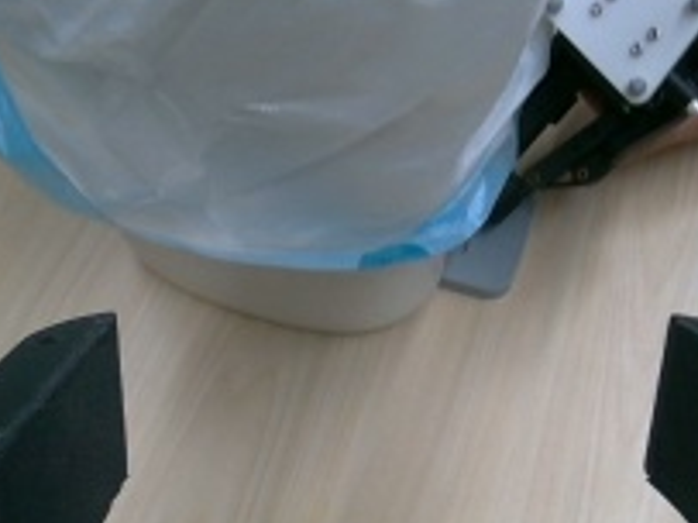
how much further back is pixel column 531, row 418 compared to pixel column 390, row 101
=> Around 126 mm, I think.
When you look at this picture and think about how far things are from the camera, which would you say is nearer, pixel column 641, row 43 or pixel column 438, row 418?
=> That's pixel column 641, row 43.
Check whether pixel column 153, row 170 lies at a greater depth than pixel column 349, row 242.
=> No
